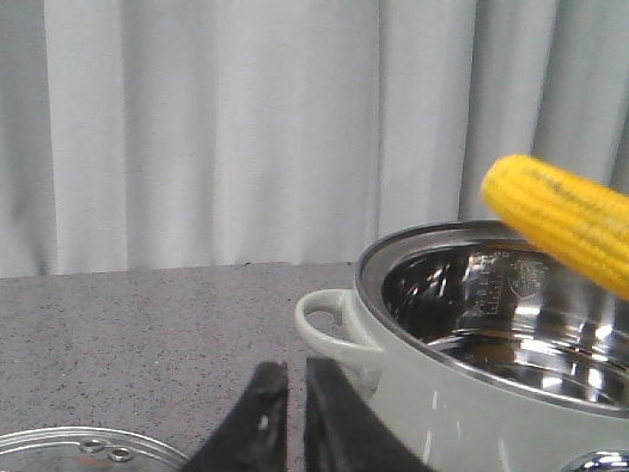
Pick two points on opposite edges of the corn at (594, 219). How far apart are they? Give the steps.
True size ≈ 4.2 cm
Edges: (569, 266), (610, 189)
Apparent size = sqrt((610 - 569)^2 + (266 - 189)^2) = 87 px
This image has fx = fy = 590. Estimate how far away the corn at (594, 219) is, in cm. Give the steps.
Depth = focal length * true size / apparent size = 590 * 4.2 / 87 = 28.5 cm
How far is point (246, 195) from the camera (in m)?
0.686
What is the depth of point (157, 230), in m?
0.691
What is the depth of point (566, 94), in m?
0.747
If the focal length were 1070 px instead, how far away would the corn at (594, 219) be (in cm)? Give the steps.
Depth = focal length * true size / apparent size = 1070 * 4.2 / 87 = 51.7 cm
